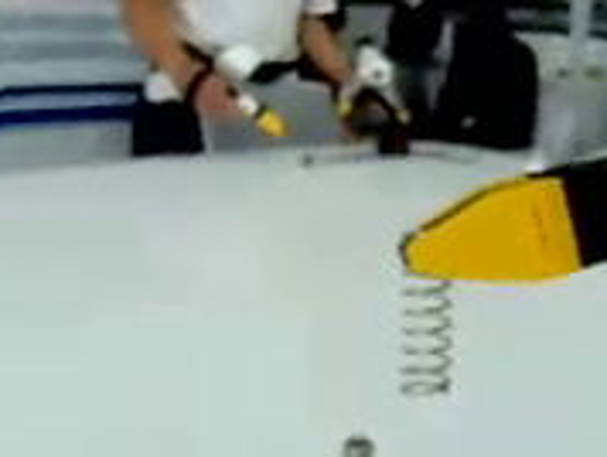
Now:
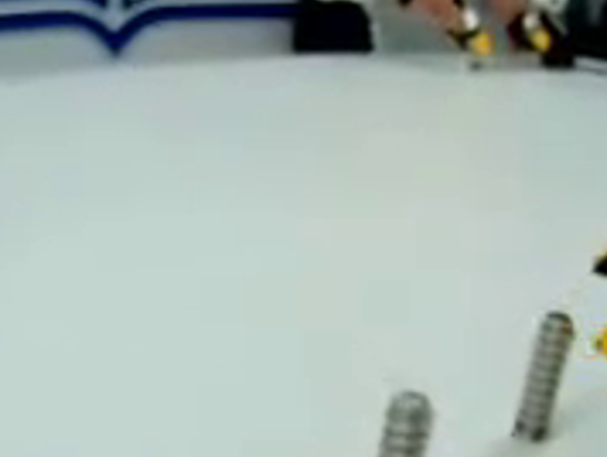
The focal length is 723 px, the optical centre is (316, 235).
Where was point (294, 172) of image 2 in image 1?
[112, 289]
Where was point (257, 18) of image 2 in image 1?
[94, 121]
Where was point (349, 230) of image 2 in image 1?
[163, 350]
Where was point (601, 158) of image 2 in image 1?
hidden
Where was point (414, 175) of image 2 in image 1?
[235, 284]
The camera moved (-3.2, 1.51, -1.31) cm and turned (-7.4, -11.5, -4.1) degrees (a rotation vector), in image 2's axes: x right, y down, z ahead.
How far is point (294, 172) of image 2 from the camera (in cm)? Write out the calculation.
Match in image 1: (112, 289)
Lens distortion: too large to triangulate
Depth by eye ≈ 63.3 cm
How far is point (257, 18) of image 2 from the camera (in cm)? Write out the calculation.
Match in image 1: (94, 121)
Lens distortion: too large to triangulate
Depth by eye ≈ 260.4 cm
